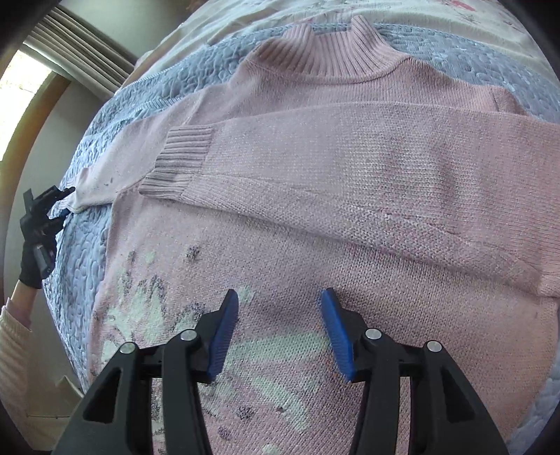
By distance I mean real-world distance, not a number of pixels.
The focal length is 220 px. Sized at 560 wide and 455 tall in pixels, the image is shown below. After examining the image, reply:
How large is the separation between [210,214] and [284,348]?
114 millimetres

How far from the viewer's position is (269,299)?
0.127m

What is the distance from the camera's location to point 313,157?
0.477 ft

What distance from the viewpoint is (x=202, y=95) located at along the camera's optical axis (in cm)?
22.2

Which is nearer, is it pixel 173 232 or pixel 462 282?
pixel 462 282

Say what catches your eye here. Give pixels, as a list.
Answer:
- ribbed turtleneck collar (326, 53)

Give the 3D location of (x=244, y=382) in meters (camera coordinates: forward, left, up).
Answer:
(0.113, 0.022, -0.091)

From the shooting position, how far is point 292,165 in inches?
5.92

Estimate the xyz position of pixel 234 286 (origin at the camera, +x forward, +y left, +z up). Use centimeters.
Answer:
(13.7, 3.0, -3.2)

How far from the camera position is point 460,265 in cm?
8.7

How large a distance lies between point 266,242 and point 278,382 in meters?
0.090

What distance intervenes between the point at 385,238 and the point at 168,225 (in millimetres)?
174

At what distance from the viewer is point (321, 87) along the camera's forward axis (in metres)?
0.169

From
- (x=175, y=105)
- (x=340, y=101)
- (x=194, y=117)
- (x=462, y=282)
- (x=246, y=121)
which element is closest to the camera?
(x=462, y=282)

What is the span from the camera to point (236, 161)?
0.565 feet

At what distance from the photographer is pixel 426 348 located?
0.063 meters

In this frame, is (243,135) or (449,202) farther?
(243,135)

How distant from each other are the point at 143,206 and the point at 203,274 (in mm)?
123
